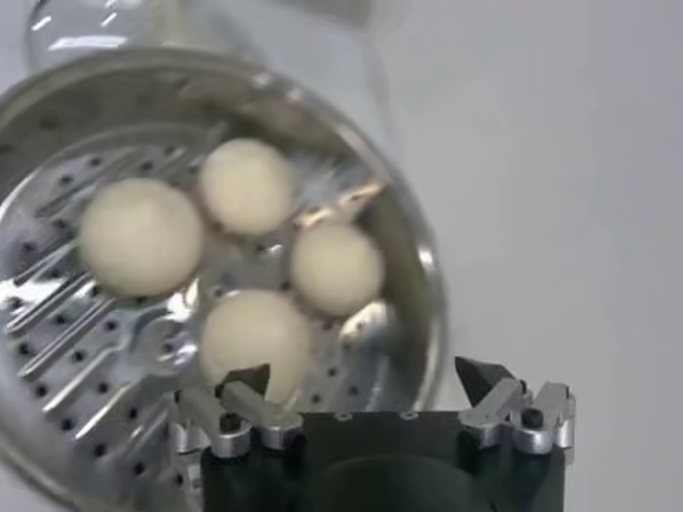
The nearer to the camera, of the point at x=564, y=262 and the point at x=458, y=203, is the point at x=564, y=262.
The distance from the camera to the point at x=32, y=420 is 9.5 in.
The point at x=676, y=358 lies at a distance from the point at x=142, y=288 of about 17.0 in.
As the crow flies, the point at x=32, y=420 to the point at x=437, y=169 is 21.5 in.
In this photo, of the point at x=676, y=358 and the point at x=78, y=228, the more distant one is the point at x=676, y=358.
The distance of the point at x=458, y=203 from the point at x=78, y=228 is about 17.9 in.
Relative to the camera, the point at x=142, y=288 sits at a depth of 11.1 in.
The depth of the point at x=437, y=169 is 25.5 in.
